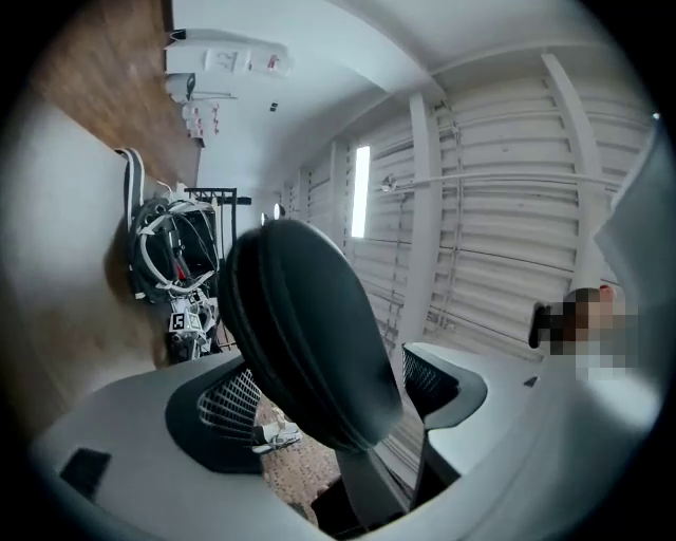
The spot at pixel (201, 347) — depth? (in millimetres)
That's 399 millimetres.
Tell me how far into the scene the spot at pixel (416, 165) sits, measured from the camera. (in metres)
Looks like 1.433 metres.
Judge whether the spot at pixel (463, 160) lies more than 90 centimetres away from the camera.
Yes.
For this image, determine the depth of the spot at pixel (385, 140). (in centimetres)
210.7 centimetres from the camera.
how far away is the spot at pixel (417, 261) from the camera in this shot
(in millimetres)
Approximately 1598 millimetres.
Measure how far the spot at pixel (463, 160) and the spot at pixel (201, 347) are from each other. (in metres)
I get 2.513 metres.
